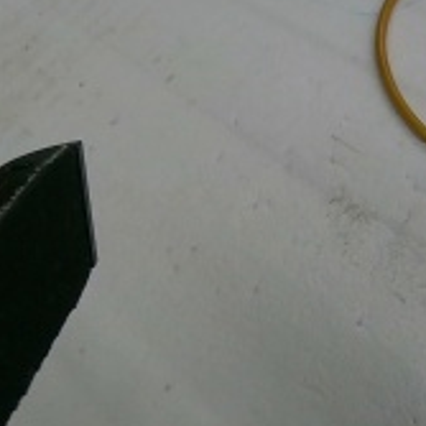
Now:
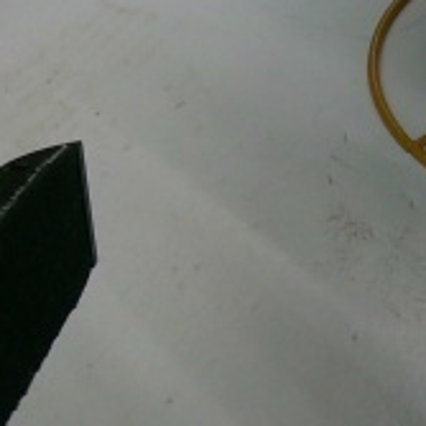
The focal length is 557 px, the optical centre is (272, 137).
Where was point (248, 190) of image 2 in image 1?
[246, 169]
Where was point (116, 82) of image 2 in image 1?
[100, 51]
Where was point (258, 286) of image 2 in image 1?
[259, 270]
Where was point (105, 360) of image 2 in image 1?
[98, 346]
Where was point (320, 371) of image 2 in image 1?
[324, 357]
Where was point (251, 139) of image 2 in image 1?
[247, 115]
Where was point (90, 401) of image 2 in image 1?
[82, 388]
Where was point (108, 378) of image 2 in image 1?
[101, 364]
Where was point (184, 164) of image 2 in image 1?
[177, 140]
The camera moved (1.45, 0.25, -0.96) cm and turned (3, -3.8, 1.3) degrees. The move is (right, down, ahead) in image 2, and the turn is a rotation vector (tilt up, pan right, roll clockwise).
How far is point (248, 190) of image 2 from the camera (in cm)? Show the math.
Match in image 1: (246, 169)
Lens distortion: small
Corrected for the turn = (246, 169) rotated by (-3, 3.8, -1.3) degrees = (284, 199)
Shift in x = 284 − 248 = 36 px
Pixels from centre = 284 − 272 = 12 px
Depth = (focal length × move right − pixels from centre × move ahead) / shift = (557 × 1.45 − 12 × (-0.96)) / 36 = (807.65 − (-11.52)) / 36 = 819.17 / 36 = 22.8 cm
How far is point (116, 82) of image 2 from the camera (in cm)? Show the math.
Match in image 1: (100, 51)
Lens distortion: small
Corrected for the turn = (100, 51) rotated by (-3, 3.8, -1.3) degrees = (139, 85)
Shift in x = 139 − 116 = 23 px
Pixels from centre = 139 − 272 = -133 px
Depth = (focal length × move right − pixels from centre × move ahead) / shift = (557 × 1.45 − (-133) × (-0.96)) / 23 = (807.65 − 127.68) / 23 = 679.97 / 23 = 29.6 cm
